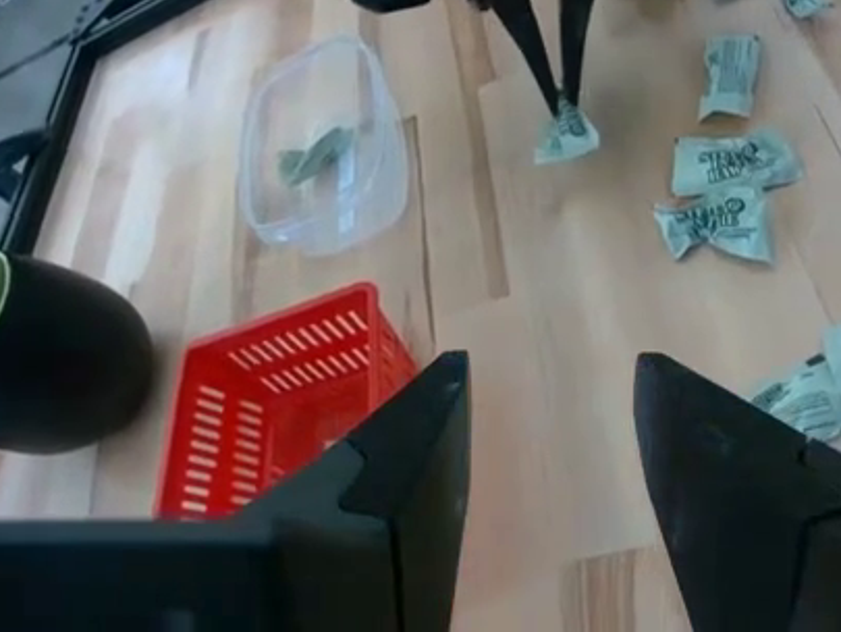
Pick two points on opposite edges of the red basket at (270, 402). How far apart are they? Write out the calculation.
True size ~ 11.7 cm
Edges: (165, 452), (395, 330)
Apparent size = sqrt((395 - 165)**2 + (452 - 330)**2) = 260 px
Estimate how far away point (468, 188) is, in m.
0.385
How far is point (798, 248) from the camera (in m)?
0.288
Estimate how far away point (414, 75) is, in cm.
45.7
